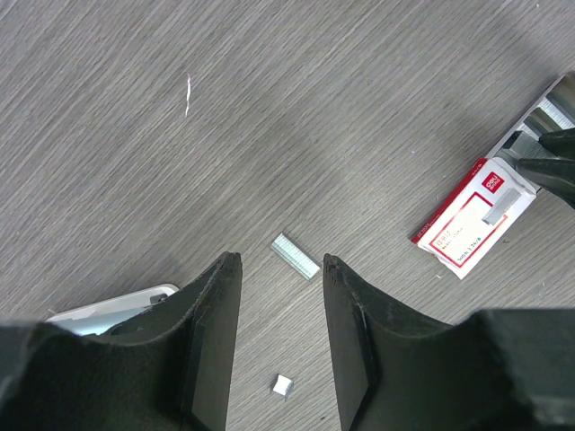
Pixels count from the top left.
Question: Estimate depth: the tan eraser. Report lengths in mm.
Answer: This photo doesn't show any tan eraser.

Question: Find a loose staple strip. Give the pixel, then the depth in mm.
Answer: (296, 256), 238 mm

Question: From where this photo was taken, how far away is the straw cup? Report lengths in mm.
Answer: I can't answer that: there isn't a straw cup in the photo.

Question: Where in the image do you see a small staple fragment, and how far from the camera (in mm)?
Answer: (280, 385), 258 mm

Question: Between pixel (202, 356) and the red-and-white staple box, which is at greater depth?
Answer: The red-and-white staple box is deeper.

